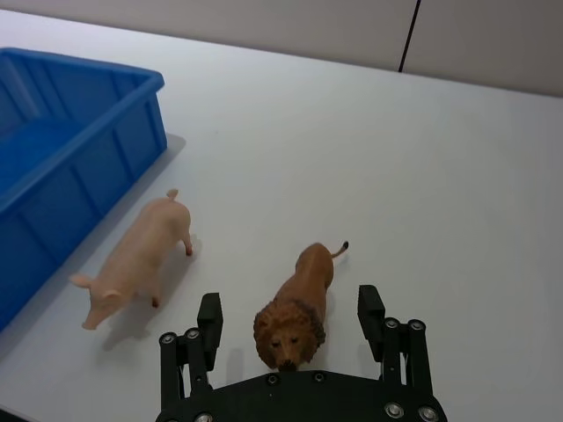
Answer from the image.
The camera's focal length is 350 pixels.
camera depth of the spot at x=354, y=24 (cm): 47
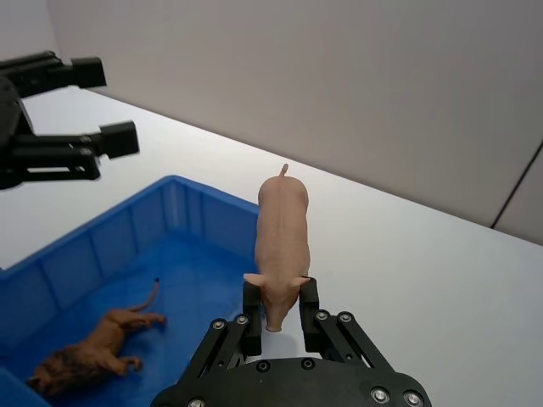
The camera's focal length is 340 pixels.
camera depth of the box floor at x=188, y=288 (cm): 35
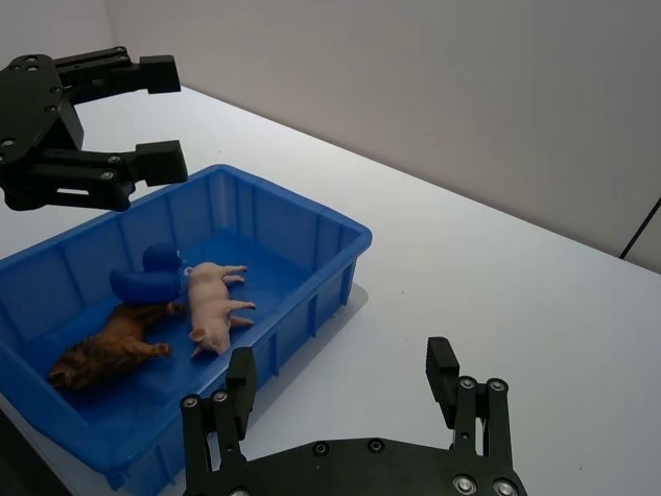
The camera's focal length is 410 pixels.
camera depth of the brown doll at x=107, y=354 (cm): 26
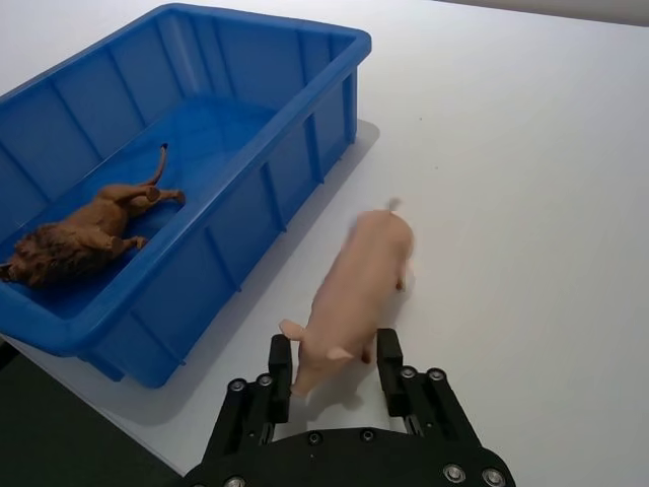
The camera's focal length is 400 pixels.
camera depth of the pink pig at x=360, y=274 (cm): 17
